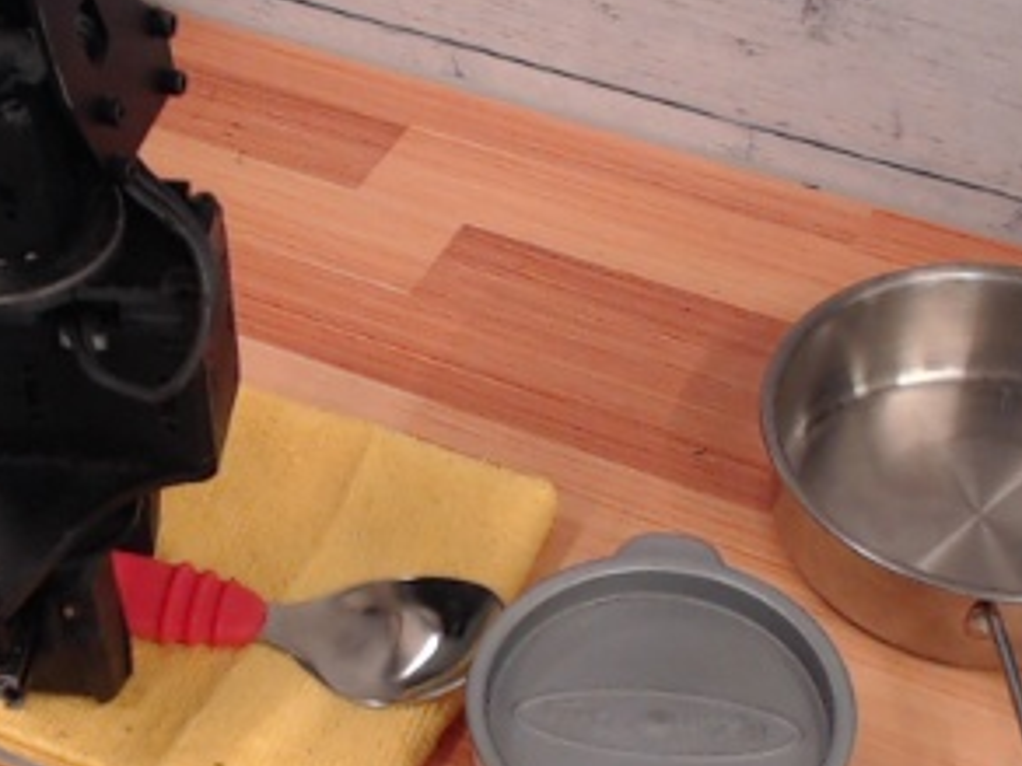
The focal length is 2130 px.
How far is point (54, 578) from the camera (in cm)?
38.6
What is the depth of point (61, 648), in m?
0.416
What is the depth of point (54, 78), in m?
0.325
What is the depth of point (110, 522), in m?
0.452
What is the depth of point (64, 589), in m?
0.387
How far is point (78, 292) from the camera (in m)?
0.356
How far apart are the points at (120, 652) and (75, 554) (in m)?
0.034
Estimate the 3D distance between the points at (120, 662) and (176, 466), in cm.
5.3
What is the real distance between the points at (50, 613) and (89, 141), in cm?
9.7
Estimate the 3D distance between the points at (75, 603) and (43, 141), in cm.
9.2
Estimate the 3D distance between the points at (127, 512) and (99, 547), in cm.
5.4
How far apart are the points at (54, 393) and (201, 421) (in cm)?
2.6
